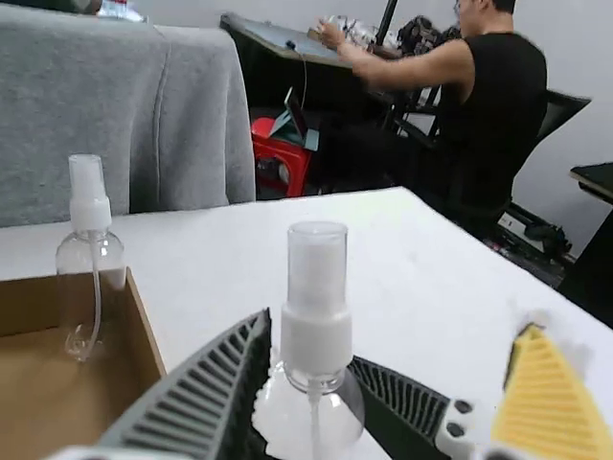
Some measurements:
Comparing the box near (47, 382) and the spot at (581, 289), the more distant object is the spot at (581, 289).
Comparing the spot at (555, 164) and the spot at (501, 70), the more distant object is the spot at (555, 164).
Comparing the spot at (607, 150) and the spot at (545, 324), the more distant object is the spot at (607, 150).
Comparing the spot at (395, 122) and the spot at (90, 80), the more distant object is the spot at (395, 122).
Measured point to point, the spot at (545, 324) and the box near (47, 382) are 0.5 m apart.
Measured in 3D, the distance from the spot at (555, 164) to the spot at (607, 150) is 0.3 m.
